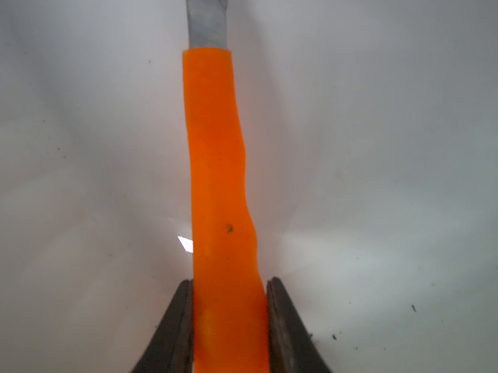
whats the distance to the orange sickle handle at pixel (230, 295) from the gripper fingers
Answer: 21 millimetres in a straight line.
